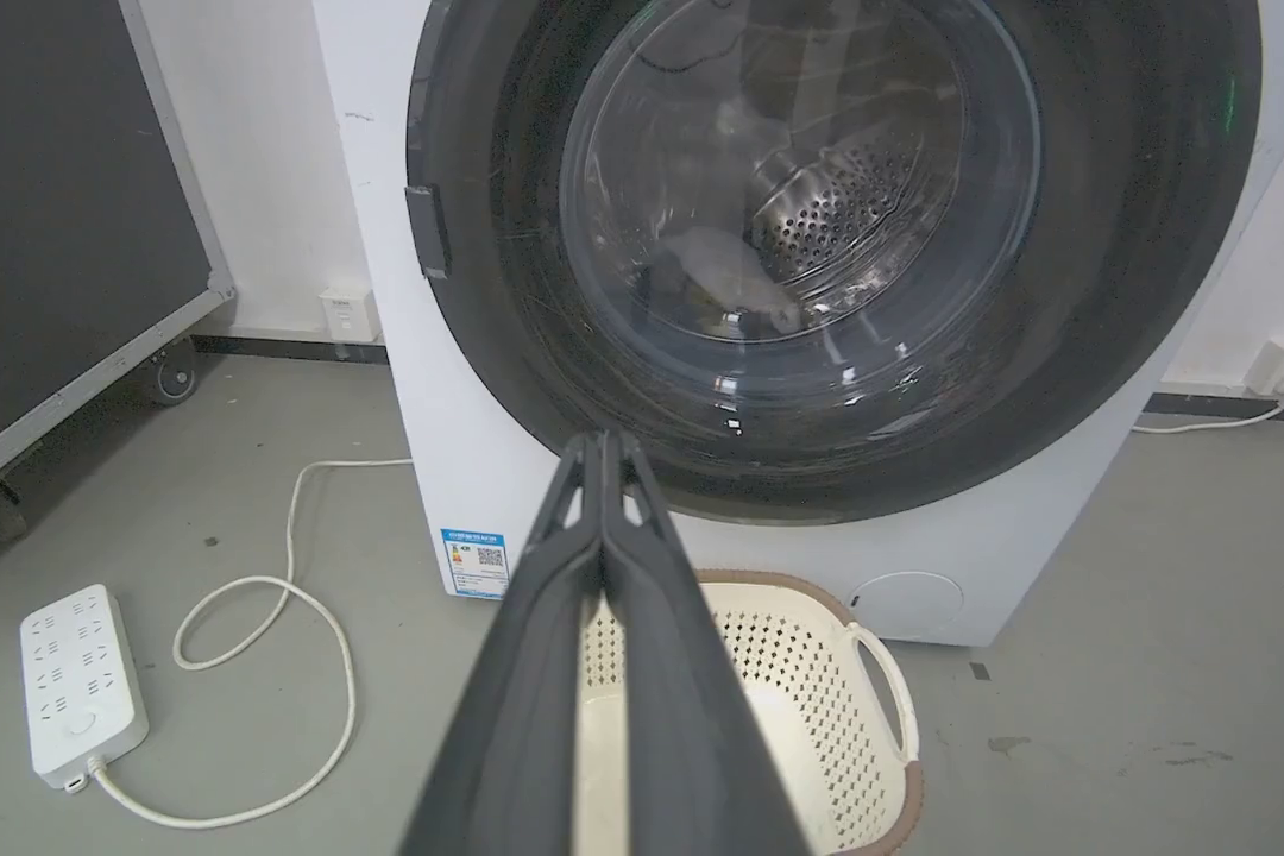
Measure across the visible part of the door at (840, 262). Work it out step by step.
True size ≈ 48.6 cm
Edges: (421, 262), (1210, 262)
Size in the image = 1210 − 421 = 789 px
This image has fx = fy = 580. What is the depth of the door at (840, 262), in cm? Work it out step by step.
Depth = focal length × true size ÷ size in the image = 580 × 48.6 ÷ 789 = 35.7 cm
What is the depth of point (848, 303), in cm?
45.0
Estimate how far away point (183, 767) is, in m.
0.55
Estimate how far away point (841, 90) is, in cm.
36.7
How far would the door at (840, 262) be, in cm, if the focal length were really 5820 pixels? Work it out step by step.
Depth = focal length × true size ÷ size in the image = 5820 × 48.6 ÷ 789 = 358.5 cm
